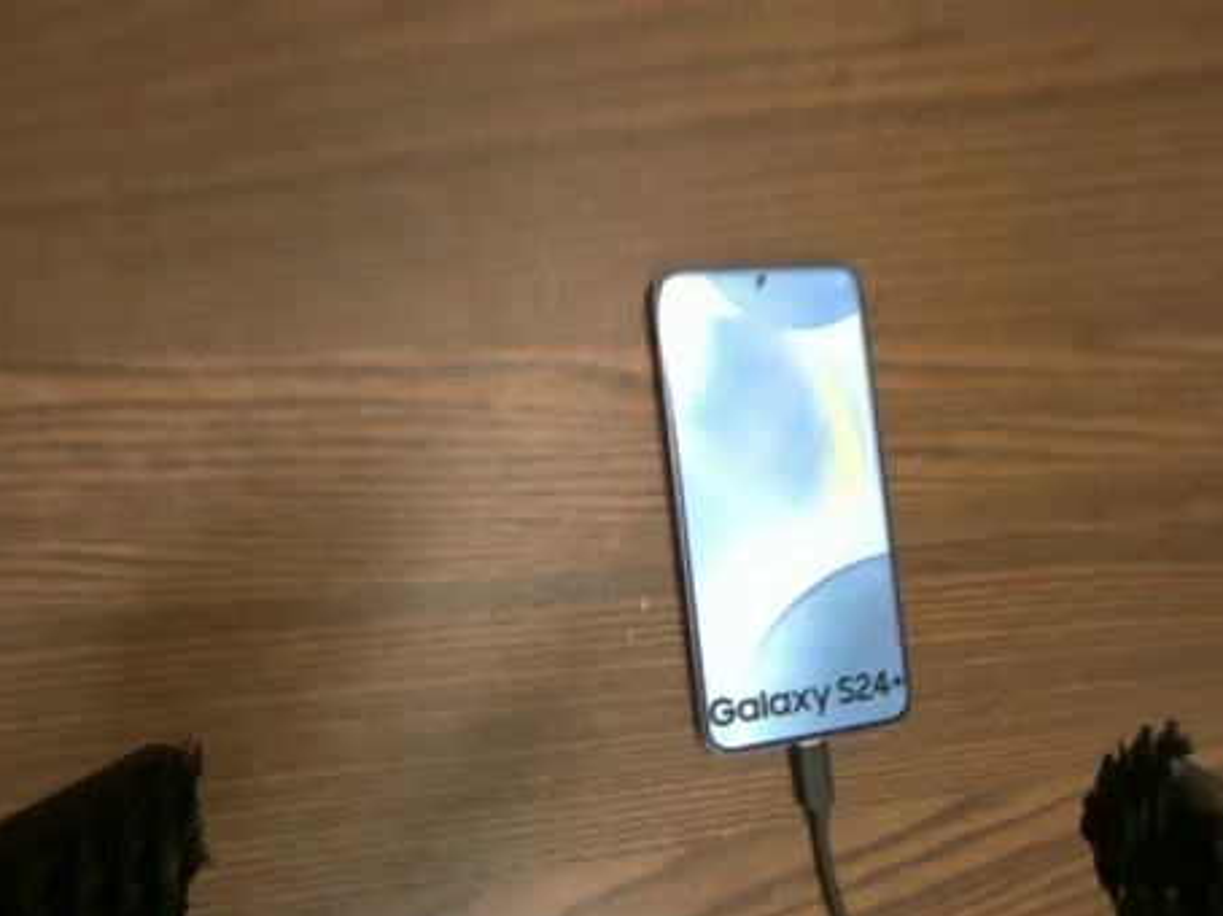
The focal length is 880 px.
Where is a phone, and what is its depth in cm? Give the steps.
Location: (761, 327)
Endpoints: (753, 271), (810, 736)
Apparent size = sqrt((810 - 753)^2 + (736 - 271)^2) = 468 px
Real size: about 15.7 cm
Depth = focal length * real size / apparent size = 880 * 15.7 / 468 = 29.5 cm
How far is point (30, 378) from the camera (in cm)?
24.4
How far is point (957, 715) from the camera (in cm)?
31.4
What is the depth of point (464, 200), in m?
0.279
